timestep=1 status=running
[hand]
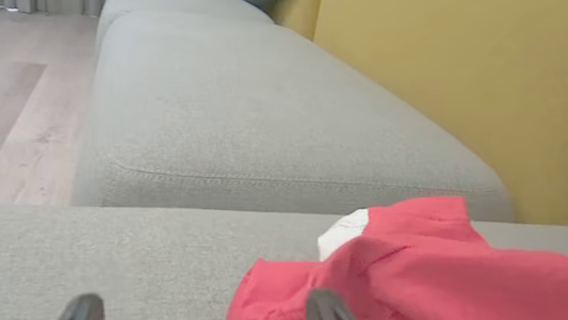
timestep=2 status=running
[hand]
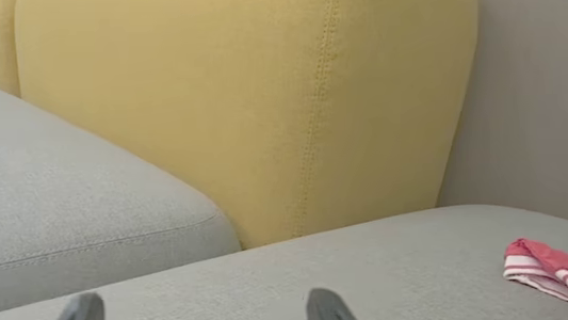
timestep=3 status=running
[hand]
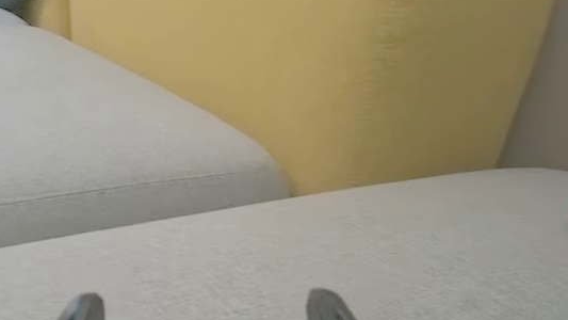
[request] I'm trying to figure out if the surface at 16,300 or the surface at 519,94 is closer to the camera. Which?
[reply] The surface at 16,300.
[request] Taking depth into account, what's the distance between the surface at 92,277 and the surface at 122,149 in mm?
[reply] 301 millimetres.
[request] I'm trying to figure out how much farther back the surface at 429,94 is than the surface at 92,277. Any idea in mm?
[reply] 387 millimetres.
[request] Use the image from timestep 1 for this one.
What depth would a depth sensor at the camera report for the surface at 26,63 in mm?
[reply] 2183 millimetres.
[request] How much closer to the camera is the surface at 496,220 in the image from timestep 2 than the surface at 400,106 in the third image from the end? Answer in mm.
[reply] 366 millimetres.
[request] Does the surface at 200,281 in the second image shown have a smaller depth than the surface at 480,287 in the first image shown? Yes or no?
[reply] No.
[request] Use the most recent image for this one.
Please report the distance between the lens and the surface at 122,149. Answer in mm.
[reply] 562 millimetres.
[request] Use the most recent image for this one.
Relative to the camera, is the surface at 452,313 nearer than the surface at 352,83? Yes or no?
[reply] Yes.
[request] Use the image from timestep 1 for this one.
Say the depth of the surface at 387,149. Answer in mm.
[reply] 711 millimetres.
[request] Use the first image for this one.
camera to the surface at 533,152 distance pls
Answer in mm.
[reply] 770 millimetres.
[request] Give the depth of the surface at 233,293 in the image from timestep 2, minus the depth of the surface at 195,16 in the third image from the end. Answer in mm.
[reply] -1088 millimetres.
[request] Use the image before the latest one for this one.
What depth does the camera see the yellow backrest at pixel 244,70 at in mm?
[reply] 680 millimetres.
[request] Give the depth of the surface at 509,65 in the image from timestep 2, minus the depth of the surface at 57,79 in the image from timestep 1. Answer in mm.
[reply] -1270 millimetres.
